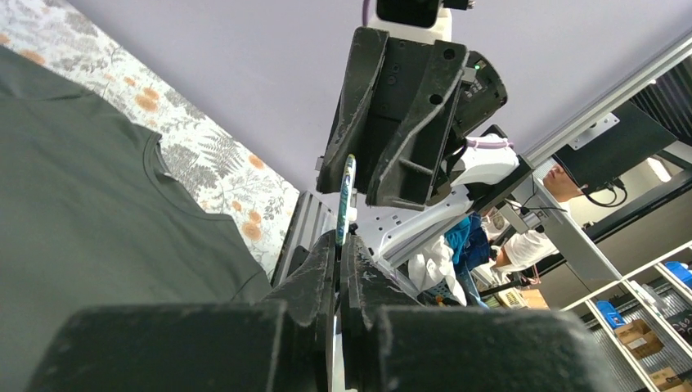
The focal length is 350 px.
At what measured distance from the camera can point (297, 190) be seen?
83.5 cm

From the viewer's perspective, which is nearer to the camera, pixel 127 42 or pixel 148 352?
pixel 148 352

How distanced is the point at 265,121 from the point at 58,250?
494 mm

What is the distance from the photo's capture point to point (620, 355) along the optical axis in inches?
133.24

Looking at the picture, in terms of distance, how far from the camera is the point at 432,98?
19.8 centimetres

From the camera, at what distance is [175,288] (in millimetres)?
428

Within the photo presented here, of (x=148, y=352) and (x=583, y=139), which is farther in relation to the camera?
(x=583, y=139)

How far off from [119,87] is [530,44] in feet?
2.550

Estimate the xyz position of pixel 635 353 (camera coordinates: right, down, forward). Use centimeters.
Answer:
(270.3, 147.5, 322.3)

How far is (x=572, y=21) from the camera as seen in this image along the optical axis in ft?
2.211

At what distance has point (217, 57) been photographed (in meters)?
0.728

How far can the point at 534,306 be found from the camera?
9.944 feet

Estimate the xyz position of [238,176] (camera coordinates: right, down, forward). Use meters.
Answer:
(-0.213, -0.039, 0.699)

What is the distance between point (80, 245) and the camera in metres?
0.388

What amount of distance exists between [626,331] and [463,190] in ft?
13.175

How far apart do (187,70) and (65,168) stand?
0.383m

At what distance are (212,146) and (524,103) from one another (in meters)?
0.662

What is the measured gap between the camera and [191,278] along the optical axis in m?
0.453

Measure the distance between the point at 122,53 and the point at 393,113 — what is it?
0.697 m

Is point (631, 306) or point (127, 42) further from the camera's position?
point (631, 306)

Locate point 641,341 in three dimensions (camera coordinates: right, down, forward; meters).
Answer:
(2.766, 1.361, 3.226)

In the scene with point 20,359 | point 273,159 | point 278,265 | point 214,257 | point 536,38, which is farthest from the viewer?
point 273,159

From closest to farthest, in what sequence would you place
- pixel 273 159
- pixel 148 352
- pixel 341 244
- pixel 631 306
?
pixel 148 352, pixel 341 244, pixel 273 159, pixel 631 306
